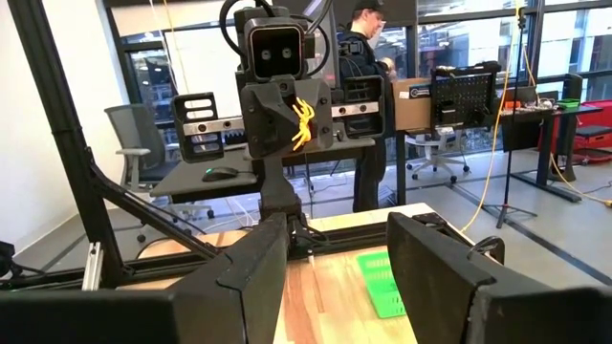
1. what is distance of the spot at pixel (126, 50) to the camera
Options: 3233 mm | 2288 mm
3233 mm
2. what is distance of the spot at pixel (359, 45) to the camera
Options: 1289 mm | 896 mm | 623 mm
1289 mm
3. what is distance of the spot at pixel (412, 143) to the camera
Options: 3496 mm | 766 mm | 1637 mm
3496 mm
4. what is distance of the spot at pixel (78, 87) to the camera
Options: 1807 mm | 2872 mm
2872 mm
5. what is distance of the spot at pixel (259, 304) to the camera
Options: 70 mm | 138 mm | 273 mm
70 mm
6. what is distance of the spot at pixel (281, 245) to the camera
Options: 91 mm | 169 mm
91 mm
